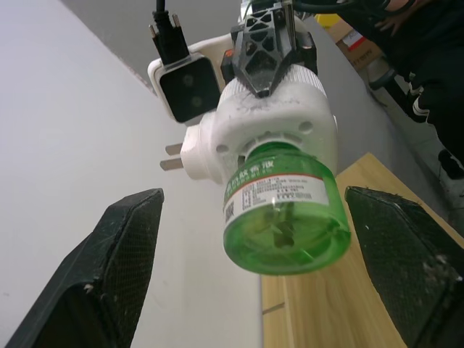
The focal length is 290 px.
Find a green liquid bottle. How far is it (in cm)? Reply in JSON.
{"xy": [287, 224], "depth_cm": 8.4}
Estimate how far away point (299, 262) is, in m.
0.095
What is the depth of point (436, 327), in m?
0.061
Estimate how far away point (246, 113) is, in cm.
10.7
